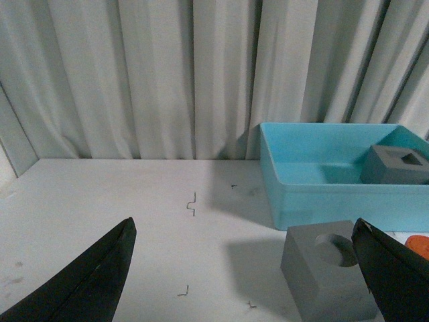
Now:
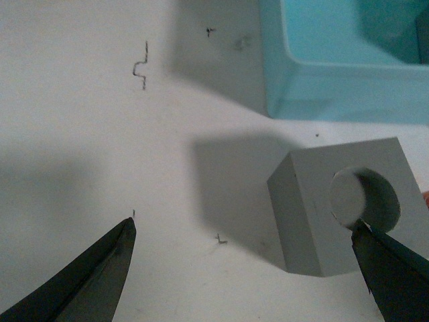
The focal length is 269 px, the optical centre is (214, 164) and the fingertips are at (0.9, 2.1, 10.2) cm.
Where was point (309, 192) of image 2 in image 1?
[303, 245]
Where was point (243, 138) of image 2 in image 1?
[260, 241]
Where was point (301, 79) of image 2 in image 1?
[290, 195]
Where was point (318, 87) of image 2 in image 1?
[300, 200]
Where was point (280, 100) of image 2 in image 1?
[280, 213]
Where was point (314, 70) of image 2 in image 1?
[296, 188]
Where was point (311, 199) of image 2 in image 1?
[306, 251]
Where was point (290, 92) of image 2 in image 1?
[285, 206]
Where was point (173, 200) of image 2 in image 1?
[215, 279]
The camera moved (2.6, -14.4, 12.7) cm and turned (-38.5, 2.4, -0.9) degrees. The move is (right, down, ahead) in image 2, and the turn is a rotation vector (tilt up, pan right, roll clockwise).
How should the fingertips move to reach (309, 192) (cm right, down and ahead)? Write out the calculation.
Same point in image 1: (303, 245)
Lens distortion: small
Without the rotation = (303, 245) rotated by (38.5, -2.4, 0.9) degrees = (293, 58)
Shift in y = 58 - 192 = -134 px
Pixels from centre = 58 - 164 = -106 px
Depth = (focal length * move down - pixels from centre * move ahead) / shift = (269 * (-14.4) - (-106) * 12.7) / (-134) = (-3873.6 - (-1346.2)) / (-134) = -2527.4 / (-134) = 18.9 cm
Right of the camera = (x - centre x) * depth / focal length = (309 - 214) * 18.9 / 269 = 6.7 cm
Down from the camera = (y - centre y) * depth / focal length = (192 - 164) * 18.9 / 269 = 2.0 cm
From the fingertips = (right, down, depth) - fingertips = (6.7, 2.0, 18.9) - (0.9, 2.1, 10.2) = (5.8, -0.1, 8.7) cm
Between the fingers? no
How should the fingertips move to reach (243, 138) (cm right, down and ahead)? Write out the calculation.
Same point in image 1: (260, 241)
Lens distortion: small
Without the rotation = (260, 241) rotated by (38.5, -2.4, 0.9) degrees = (250, 53)
Shift in y = 53 - 138 = -85 px
Pixels from centre = 53 - 164 = -111 px
Depth = (focal length * move down - pixels from centre * move ahead) / shift = (269 * (-14.4) - (-111) * 12.7) / (-85) = (-3873.6 - (-1409.7)) / (-85) = -2463.9 / (-85) = 29.0 cm
Right of the camera = (x - centre x) * depth / focal length = (243 - 214) * 29.0 / 269 = 3.1 cm
Down from the camera = (y - centre y) * depth / focal length = (138 - 164) * 29.0 / 269 = -2.8 cm
From the fingertips = (right, down, depth) - fingertips = (3.1, -2.8, 29.0) - (0.9, 2.1, 10.2) = (2.2, -4.9, 18.8) cm
Between the fingers? no
